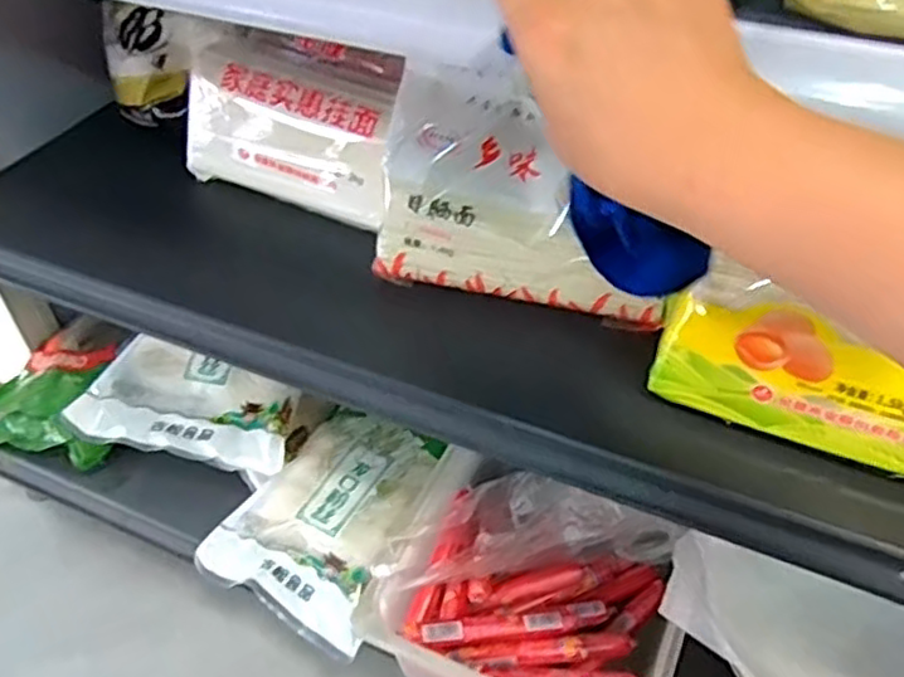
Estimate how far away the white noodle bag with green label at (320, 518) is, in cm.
78.9
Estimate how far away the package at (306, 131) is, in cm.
73.7
